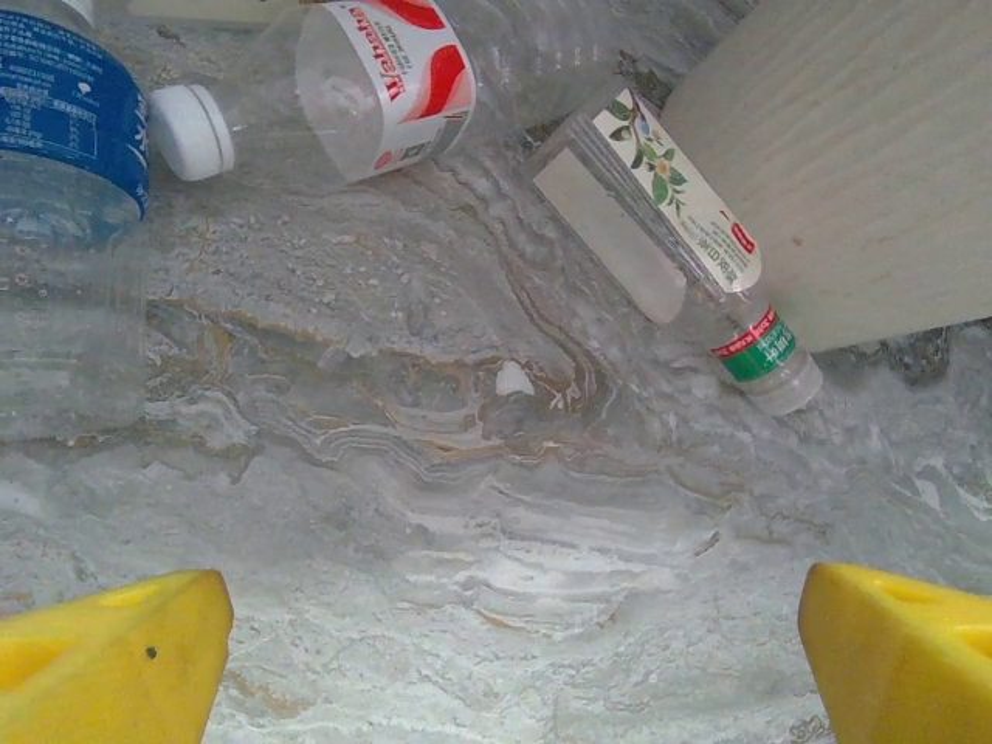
Sweeping the orange-and-white label at <411, 53> away from the red-printed bottle at <611, 155> means moving it which way in the image, left or right?
Left.
In the camera image, which way should you not move to go from the green label at <766, 347> toward the red-printed bottle at <611, 155>, right or left?
Right.
Which has fewer pixel columns between it and the image's left edge: the green label at <766, 347> or the orange-and-white label at <411, 53>?
The orange-and-white label.
